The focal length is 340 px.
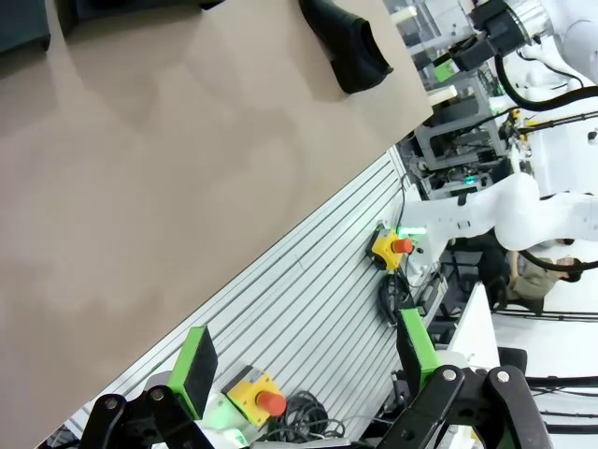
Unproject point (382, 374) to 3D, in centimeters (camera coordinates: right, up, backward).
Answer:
(22.7, -39.9, -86.2)

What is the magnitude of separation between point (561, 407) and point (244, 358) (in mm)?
2444

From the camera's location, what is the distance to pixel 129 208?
0.347 m

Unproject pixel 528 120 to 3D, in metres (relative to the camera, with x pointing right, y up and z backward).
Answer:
(1.847, 0.889, -2.216)

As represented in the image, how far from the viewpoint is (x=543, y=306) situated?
2.258 m

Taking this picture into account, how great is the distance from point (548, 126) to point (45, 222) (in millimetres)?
2933

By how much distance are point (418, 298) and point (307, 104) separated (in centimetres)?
68.7

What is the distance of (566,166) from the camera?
2076mm

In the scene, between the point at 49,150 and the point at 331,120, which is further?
the point at 331,120

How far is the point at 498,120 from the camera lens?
2027 millimetres

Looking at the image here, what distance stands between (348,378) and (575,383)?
6.991ft

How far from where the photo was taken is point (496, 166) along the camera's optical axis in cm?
238.4

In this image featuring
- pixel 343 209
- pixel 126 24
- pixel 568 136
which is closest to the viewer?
pixel 126 24

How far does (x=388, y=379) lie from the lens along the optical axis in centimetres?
88.0

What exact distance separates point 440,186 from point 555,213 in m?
2.228

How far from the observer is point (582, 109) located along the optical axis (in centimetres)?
182.7

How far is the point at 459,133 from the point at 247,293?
2.423 m

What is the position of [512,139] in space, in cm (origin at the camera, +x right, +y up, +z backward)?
(162.3, 68.9, -218.5)

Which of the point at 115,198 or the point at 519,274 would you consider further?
the point at 519,274

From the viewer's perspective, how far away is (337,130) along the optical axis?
60.7 cm

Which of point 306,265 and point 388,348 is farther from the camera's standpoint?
point 388,348

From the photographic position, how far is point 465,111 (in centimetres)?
223.4

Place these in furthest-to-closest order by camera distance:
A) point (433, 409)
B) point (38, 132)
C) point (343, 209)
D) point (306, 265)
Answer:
point (343, 209) > point (306, 265) > point (38, 132) > point (433, 409)
